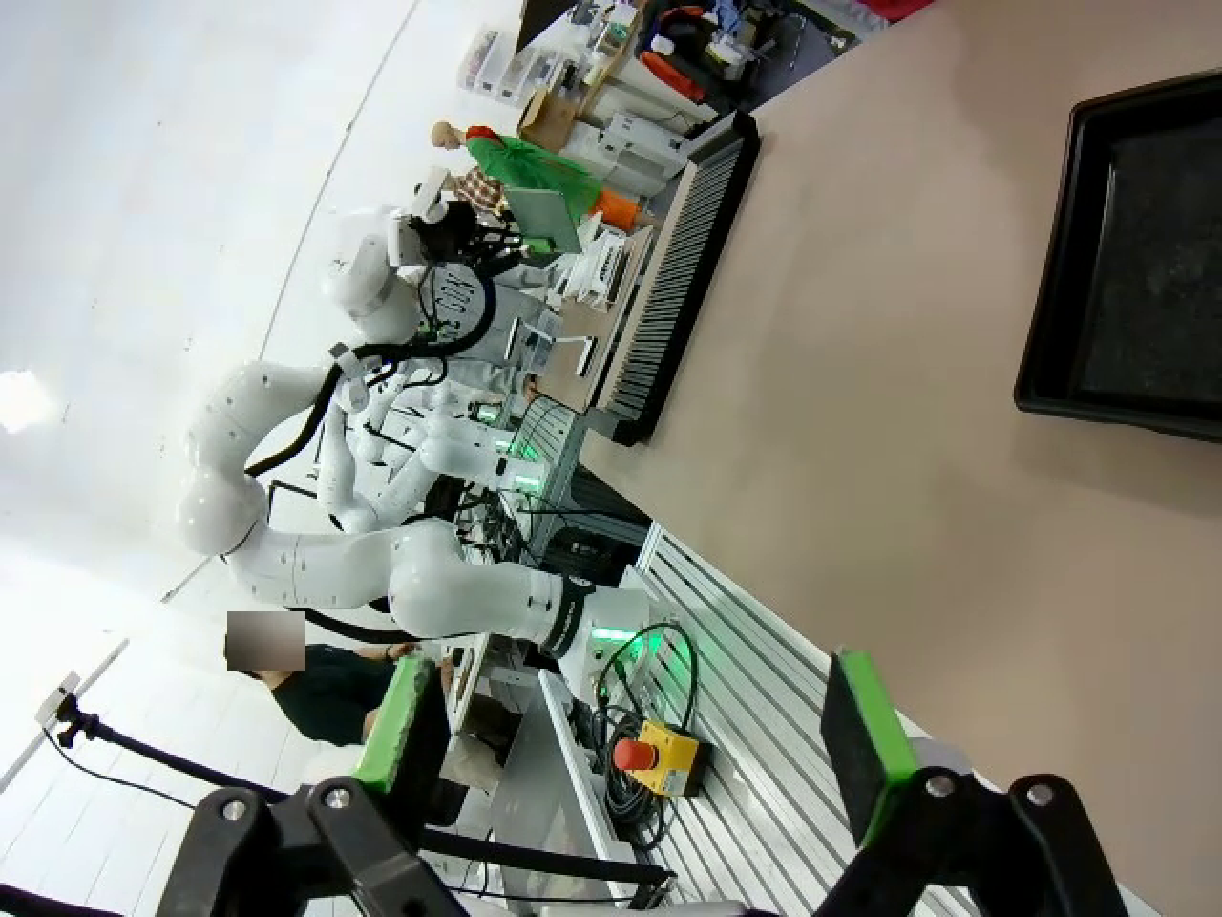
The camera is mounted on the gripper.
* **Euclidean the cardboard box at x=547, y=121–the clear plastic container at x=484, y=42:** 0.91 m
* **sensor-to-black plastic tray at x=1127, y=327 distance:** 0.26 m
